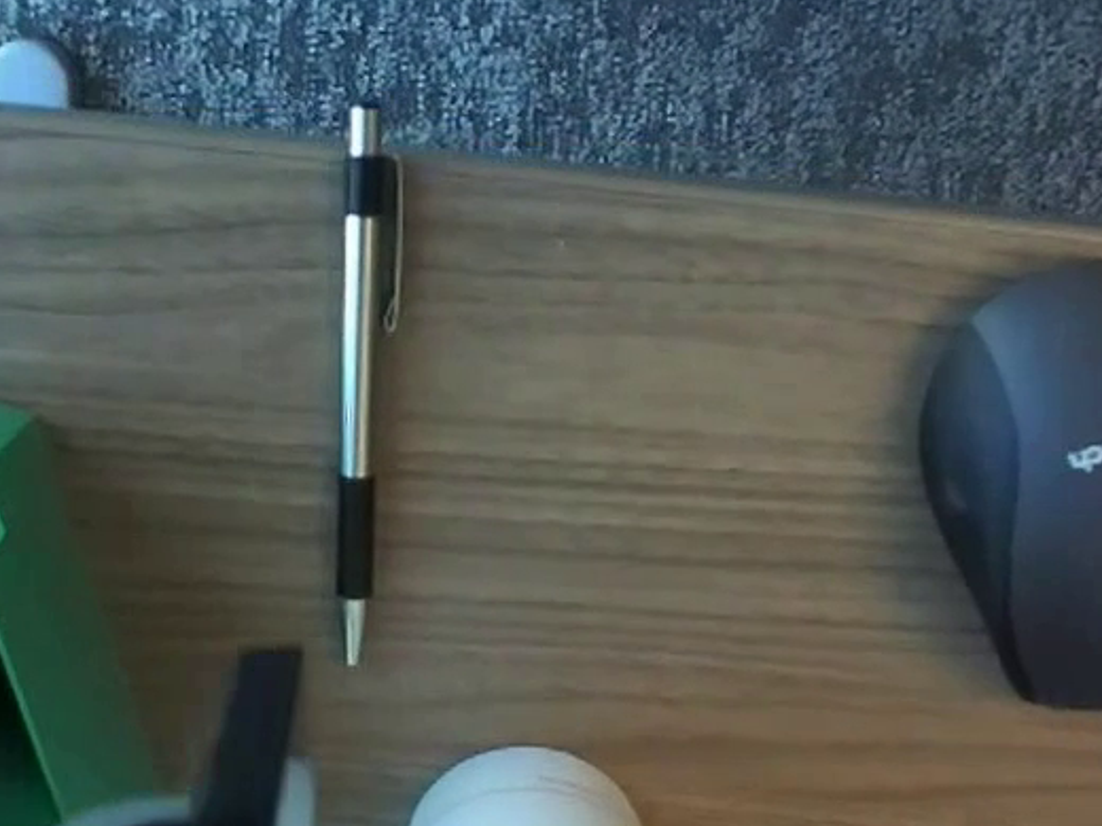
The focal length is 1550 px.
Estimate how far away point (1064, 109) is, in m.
1.02
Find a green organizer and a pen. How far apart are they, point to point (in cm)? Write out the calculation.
Green organizer: at (66, 683), depth ≈ 33.2 cm
Pen: at (359, 369), depth ≈ 33.8 cm
Gap across the image ≈ 9.2 cm
Depth gap = 33.8 − 33.2 = 0.6 cm
Straight-line distance = √(gap across the image² + depth gap²) = √(9.2² + 0.6²) = 9.2 cm
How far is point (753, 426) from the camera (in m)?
0.34
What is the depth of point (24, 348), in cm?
34.3
